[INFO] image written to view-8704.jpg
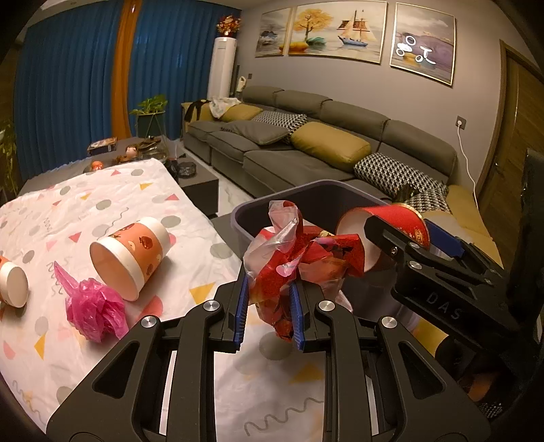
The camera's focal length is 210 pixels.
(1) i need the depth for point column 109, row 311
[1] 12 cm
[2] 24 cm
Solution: 1
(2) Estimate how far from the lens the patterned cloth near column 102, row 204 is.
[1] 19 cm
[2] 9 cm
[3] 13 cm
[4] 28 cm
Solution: 4
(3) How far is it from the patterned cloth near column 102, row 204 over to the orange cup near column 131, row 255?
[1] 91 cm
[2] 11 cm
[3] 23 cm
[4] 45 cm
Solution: 3
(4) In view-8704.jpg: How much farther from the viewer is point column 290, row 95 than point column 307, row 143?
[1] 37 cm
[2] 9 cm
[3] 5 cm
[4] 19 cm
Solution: 1
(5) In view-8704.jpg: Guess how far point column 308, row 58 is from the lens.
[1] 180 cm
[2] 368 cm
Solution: 1
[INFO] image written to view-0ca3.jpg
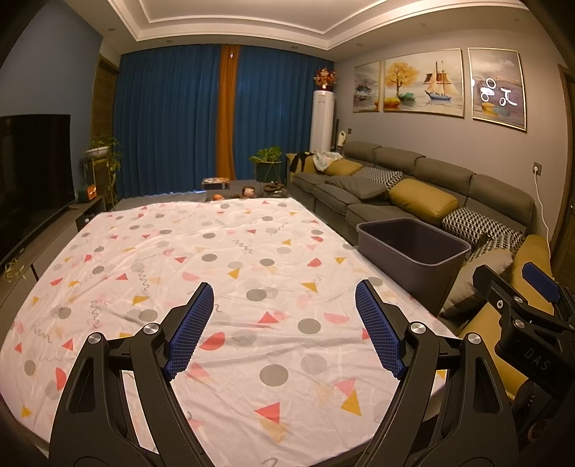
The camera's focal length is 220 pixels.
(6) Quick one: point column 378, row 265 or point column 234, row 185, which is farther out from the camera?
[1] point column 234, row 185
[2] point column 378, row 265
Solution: 1
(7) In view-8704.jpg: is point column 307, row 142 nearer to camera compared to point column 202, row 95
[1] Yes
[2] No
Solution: 1
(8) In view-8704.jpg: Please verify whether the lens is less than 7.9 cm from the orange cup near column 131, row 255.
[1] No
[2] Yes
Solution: 1
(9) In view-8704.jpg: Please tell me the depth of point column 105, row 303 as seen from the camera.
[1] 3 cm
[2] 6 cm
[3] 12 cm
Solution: 3
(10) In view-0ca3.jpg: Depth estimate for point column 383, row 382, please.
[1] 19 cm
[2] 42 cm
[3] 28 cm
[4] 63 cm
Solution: 1
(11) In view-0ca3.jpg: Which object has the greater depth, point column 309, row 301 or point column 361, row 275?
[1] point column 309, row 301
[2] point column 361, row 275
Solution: 2
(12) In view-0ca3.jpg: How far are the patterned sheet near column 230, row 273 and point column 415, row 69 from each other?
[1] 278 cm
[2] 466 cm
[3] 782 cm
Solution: 1
